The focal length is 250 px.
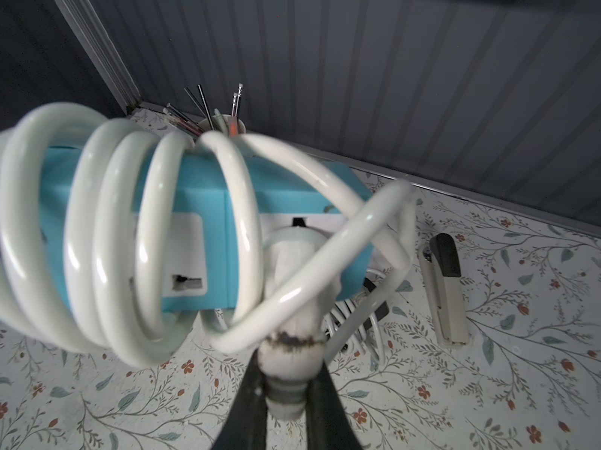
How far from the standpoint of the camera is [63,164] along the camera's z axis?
0.219ft

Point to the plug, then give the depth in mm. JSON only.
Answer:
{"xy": [288, 362], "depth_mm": 70}

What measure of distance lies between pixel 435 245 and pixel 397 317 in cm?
11.7

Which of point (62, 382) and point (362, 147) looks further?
point (362, 147)

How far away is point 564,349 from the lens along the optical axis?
373mm

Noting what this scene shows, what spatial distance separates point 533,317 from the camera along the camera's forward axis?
15.50 inches

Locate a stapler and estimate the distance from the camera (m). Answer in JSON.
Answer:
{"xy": [446, 288], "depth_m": 0.368}

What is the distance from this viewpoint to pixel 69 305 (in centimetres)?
6.5

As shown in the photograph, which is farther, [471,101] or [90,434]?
[471,101]

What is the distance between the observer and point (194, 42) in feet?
1.618

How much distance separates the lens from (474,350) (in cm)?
37.1

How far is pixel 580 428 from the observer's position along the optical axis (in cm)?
33.0

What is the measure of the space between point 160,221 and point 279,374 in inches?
1.97

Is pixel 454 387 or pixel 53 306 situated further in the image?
pixel 454 387

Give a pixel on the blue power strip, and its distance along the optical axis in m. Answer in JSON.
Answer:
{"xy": [198, 186], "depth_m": 0.068}

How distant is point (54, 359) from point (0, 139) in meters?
0.472

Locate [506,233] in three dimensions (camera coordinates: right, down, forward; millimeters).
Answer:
(362, 13, 461)

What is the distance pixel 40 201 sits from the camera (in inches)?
2.38

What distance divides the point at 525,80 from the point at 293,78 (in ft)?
1.153

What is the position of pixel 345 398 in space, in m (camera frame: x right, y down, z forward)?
(0.059, 0.217, 0.344)
